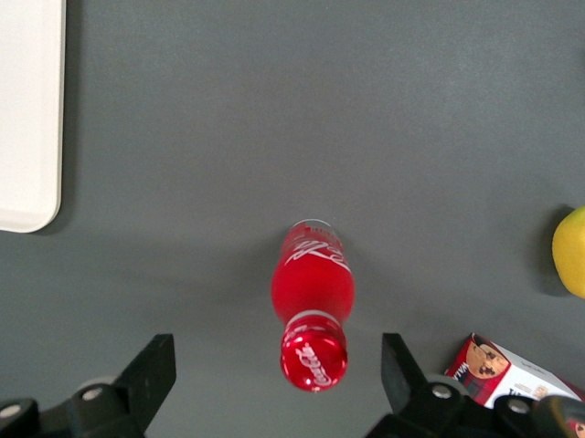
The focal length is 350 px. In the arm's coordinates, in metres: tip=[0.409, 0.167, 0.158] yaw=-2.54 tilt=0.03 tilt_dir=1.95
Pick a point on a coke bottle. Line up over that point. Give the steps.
Coke bottle: at (313, 292)
Spot straight below the gripper: (279, 308)
Offset right in the picture ~ 0.018 m
Offset up in the picture ~ 0.008 m
Picture right, in the arm's axes = (cos(yaw), sin(yaw)) = (cos(-2.54), sin(-2.54)) = (-0.824, -0.566)
Picture up, in the arm's axes = (-sin(yaw), cos(yaw)) = (0.566, -0.824)
Move = offset right * picture right + offset up * picture up = 0.018 * (-0.824, -0.566) + 0.008 * (0.566, -0.824) = (-0.010, -0.017) m
New position = tip + move = (0.409, 0.167) + (-0.010, -0.017) = (0.399, 0.150) m
Length of the move = sqrt((-0.010)**2 + (-0.017)**2) = 0.01972 m
Lined up to begin with (within 0.02 m)? 0.01972 < 0.02, so yes
